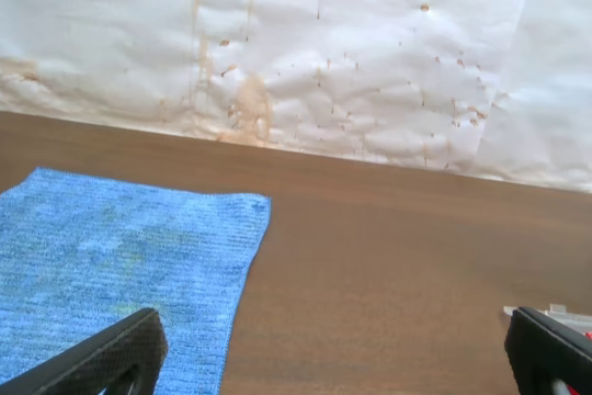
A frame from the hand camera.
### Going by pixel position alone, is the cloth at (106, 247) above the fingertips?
yes

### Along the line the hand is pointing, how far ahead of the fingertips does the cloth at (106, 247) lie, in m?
0.207m

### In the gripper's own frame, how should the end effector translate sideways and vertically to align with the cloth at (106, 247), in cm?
23.3cm left / 12.6cm down

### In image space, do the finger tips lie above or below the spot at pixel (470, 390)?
above

